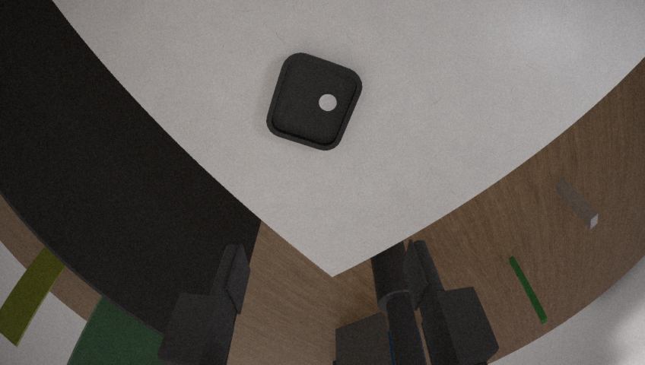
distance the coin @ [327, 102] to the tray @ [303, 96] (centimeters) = 2.9
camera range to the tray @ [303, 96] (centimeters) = 31.6
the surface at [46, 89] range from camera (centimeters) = 41.9
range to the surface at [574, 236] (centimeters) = 146.0
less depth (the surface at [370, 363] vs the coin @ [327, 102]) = coin @ [327, 102]
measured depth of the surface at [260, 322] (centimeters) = 190.8
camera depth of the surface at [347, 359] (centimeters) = 165.2
